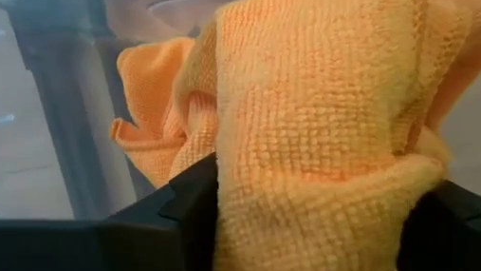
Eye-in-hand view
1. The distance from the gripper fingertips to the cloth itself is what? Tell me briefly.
It's 45 millimetres.
